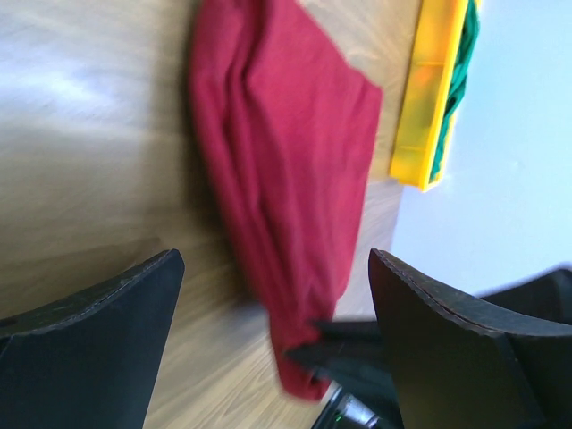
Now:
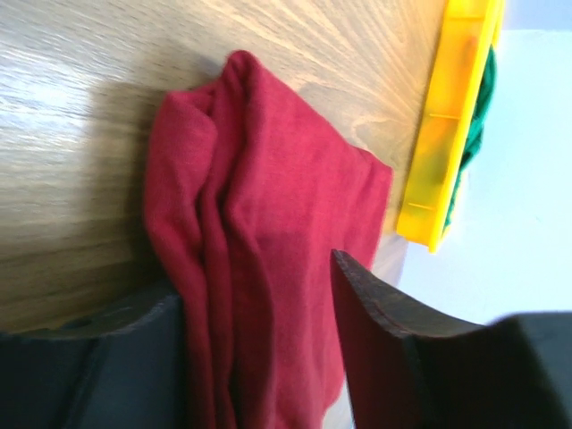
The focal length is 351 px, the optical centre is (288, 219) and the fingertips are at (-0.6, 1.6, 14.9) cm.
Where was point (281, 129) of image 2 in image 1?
[288, 26]
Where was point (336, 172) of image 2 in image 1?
[332, 75]
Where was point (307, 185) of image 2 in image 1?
[309, 82]
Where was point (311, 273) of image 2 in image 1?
[318, 160]
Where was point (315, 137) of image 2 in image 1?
[314, 39]
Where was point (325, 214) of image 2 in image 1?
[325, 113]
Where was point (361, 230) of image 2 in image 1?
[357, 140]
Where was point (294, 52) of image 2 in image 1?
out of view
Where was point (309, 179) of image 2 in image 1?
[311, 76]
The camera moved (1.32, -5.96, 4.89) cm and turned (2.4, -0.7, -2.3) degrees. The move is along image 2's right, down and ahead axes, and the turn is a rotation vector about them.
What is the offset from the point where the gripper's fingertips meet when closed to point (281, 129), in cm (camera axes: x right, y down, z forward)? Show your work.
Same point in image 1: (288, 26)
Lens distortion: small
With the camera's turn undone = (288, 26) rotated by (-2.4, 0.7, 2.3) degrees = (300, 45)
Shift in y = 45 − 129 = -84 px
Pixels from centre = 45 − 219 = -174 px
Depth = (focal length × move down − pixels from centre × move ahead) ÷ shift = (351 × (-5.96) − (-174) × 4.89) ÷ (-84) = (-2091.96 − (-850.86)) ÷ (-84) = -1241.1 ÷ (-84) = 14.8 cm
Right of the camera = (x − centre x) × depth ÷ focal length = (281 − 288) × 14.8 ÷ 351 = -0.3 cm
Down from the camera = (y − centre y) × depth ÷ focal length = (129 − 219) × 14.8 ÷ 351 = -3.8 cm
Offset = (right, down, depth) − fingertips = (-0.3, -3.8, 14.8) − (-0.6, 1.6, 14.9) = (0.3, -5.4, -0.1) cm
Between the fingers? no
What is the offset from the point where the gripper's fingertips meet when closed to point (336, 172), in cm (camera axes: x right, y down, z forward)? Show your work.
Same point in image 1: (332, 75)
Lens distortion: small
With the camera's turn undone = (332, 75) rotated by (-2.4, 0.7, 2.3) degrees = (341, 94)
Shift in y = 94 − 172 = -78 px
Pixels from centre = 94 − 219 = -125 px
Depth = (focal length × move down − pixels from centre × move ahead) ÷ shift = (351 × (-5.96) − (-125) × 4.89) ÷ (-78) = (-2091.96 − (-611.25)) ÷ (-78) = -1480.71 ÷ (-78) = 19.0 cm
Right of the camera = (x − centre x) × depth ÷ focal length = (336 − 288) × 19.0 ÷ 351 = 2.6 cm
Down from the camera = (y − centre y) × depth ÷ focal length = (172 − 219) × 19.0 ÷ 351 = -2.5 cm
Offset = (right, down, depth) − fingertips = (2.6, -2.5, 19.0) − (-0.6, 1.6, 14.9) = (3.2, -4.1, 4.1) cm
Between the fingers? no
